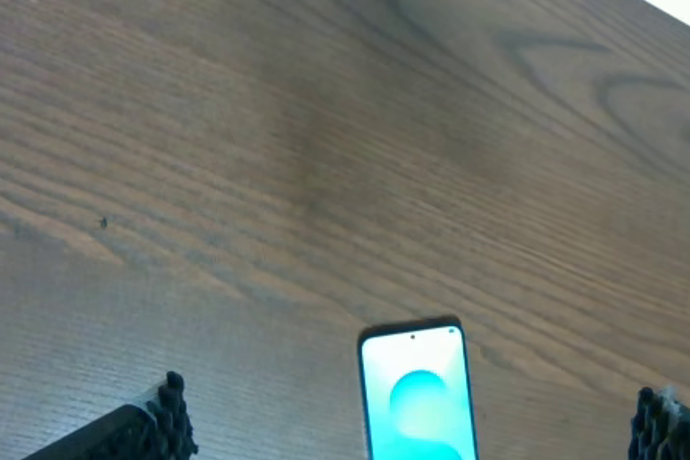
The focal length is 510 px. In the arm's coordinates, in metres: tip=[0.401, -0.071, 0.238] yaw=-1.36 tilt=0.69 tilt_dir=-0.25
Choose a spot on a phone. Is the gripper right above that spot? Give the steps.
Phone: at (409, 353)
Spot straight below the gripper: (280, 351)
Gap right in the image ≈ 0.084 m
Gap up in the image ≈ -0.001 m
Image right, in the arm's axes = (cos(yaw), sin(yaw)) = (cos(-1.36), sin(-1.36)) = (0.209, -0.978)
Image up, in the arm's axes = (-sin(yaw), cos(yaw)) = (0.978, 0.209)
Move = gap right × image right + gap up × image up = 0.084 × (0.209, -0.978) + (-0.001) × (0.978, 0.209) = (0.017, -0.082) m
New position = tip + move = (0.401, -0.071) + (0.017, -0.082) = (0.418, -0.153) m
Distance to move = √(0.017² + (-0.082)²) = 0.084 m
Lined up (within 0.02 m)? 0.084 ≥ 0.02, so no
